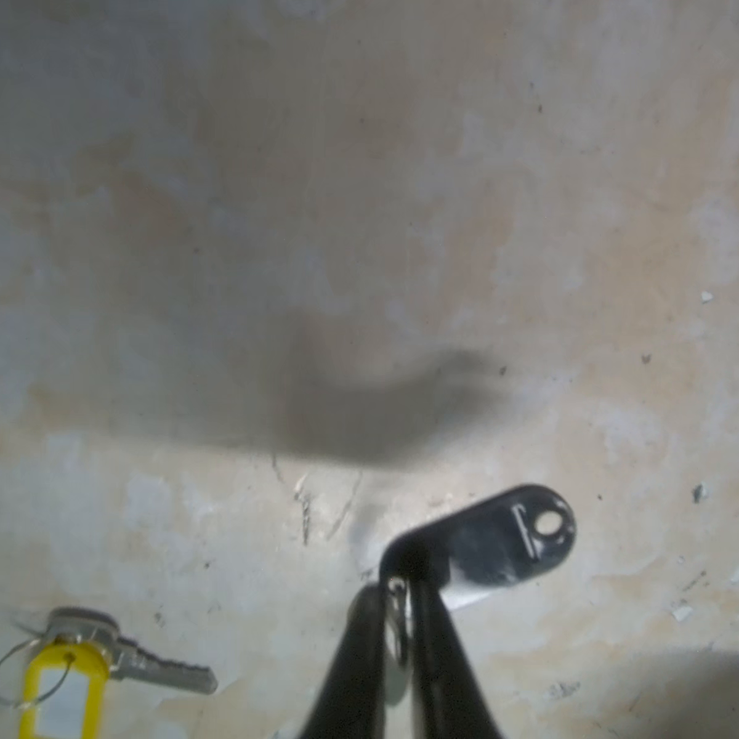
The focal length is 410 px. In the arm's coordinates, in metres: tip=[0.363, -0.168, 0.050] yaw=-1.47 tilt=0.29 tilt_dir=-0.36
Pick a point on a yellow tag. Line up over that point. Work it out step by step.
Yellow tag: at (69, 712)
Where the gripper would land: (397, 520)
Error right in the picture ≈ -0.104 m
Error up in the picture ≈ -0.057 m
Picture right, in the arm's axes = (cos(yaw), sin(yaw)) = (cos(-1.47), sin(-1.47)) = (0.101, -0.995)
Picture up, in the arm's axes = (-sin(yaw), cos(yaw)) = (0.995, 0.101)
Move = error right × picture right + error up × picture up = -0.104 × (0.101, -0.995) + (-0.057) × (0.995, 0.101) = (-0.067, 0.098) m
Goal = tip + move = (0.363, -0.168) + (-0.067, 0.098) = (0.296, -0.070) m
Distance to move = √((-0.067)² + 0.098²) = 0.119 m
Lined up before the move (within 0.02 m)? 0.119 ≥ 0.02, so no
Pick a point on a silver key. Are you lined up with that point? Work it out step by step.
Silver key: at (73, 624)
Where the gripper would land: (397, 520)
Error right in the picture ≈ -0.097 m
Error up in the picture ≈ -0.025 m
Picture right, in the arm's axes = (cos(yaw), sin(yaw)) = (cos(-1.47), sin(-1.47)) = (0.101, -0.995)
Picture up, in the arm's axes = (-sin(yaw), cos(yaw)) = (0.995, 0.101)
Move = error right × picture right + error up × picture up = -0.097 × (0.101, -0.995) + (-0.025) × (0.995, 0.101) = (-0.035, 0.094) m
Goal = tip + move = (0.363, -0.168) + (-0.035, 0.094) = (0.328, -0.074) m
Distance to move = √((-0.035)² + 0.094²) = 0.100 m
Lined up (within 0.02 m)? 0.100 ≥ 0.02, so no
